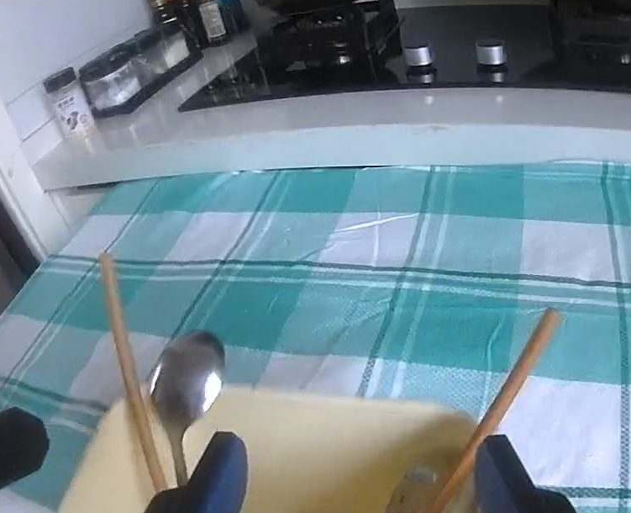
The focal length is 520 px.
**Depth to the metal spoon located at 190,376, please. No need to be exact.**
Approximately 204 millimeters.

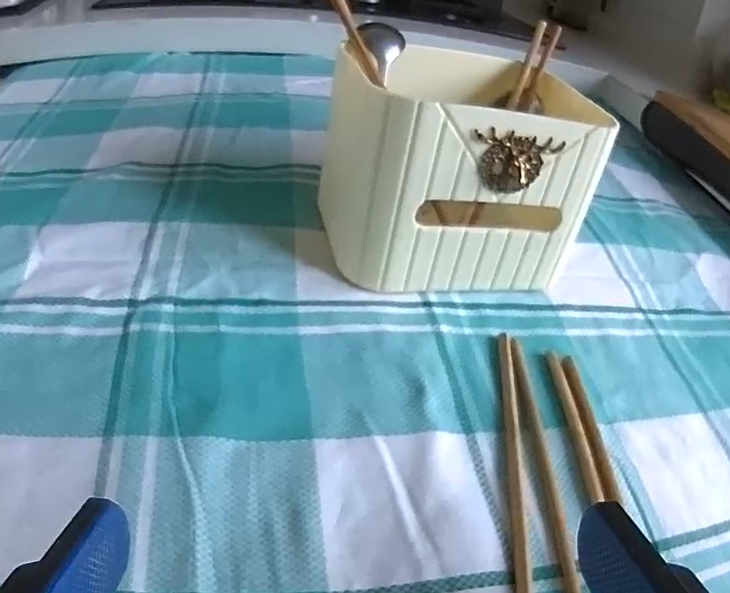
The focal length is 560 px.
**Depth to the teal checked tablecloth located at 173,402, please. No need to be exact.**
Approximately 253 millimeters.

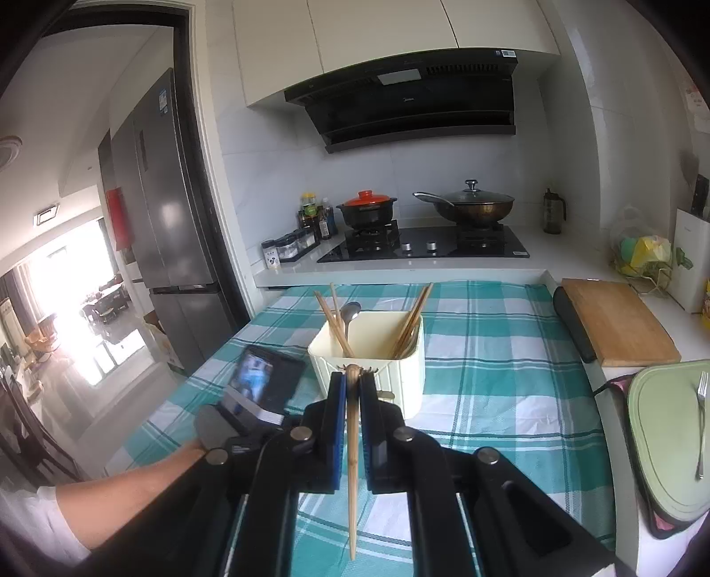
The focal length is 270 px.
**Depth to the spot at 525,227, please. No need to be exact.**
Approximately 1014 millimeters.

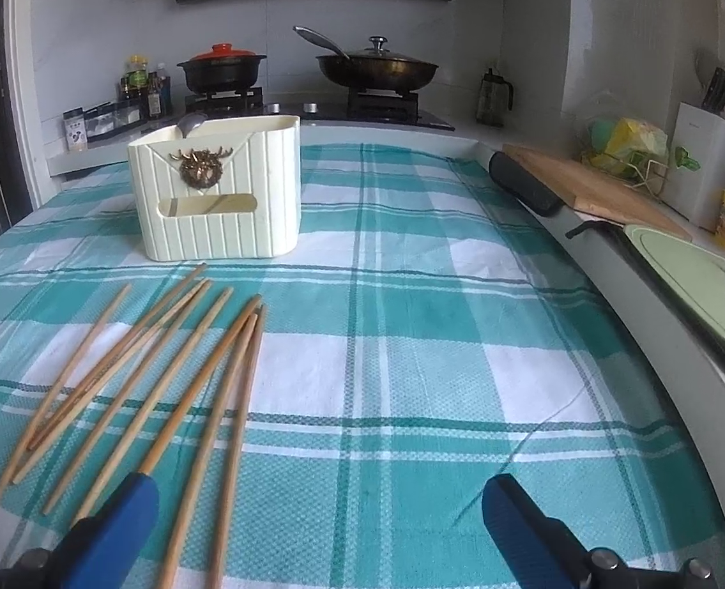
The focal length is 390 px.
**Depth to the holder located at 220,198, please. No need to be exact.**
Approximately 334 millimeters.

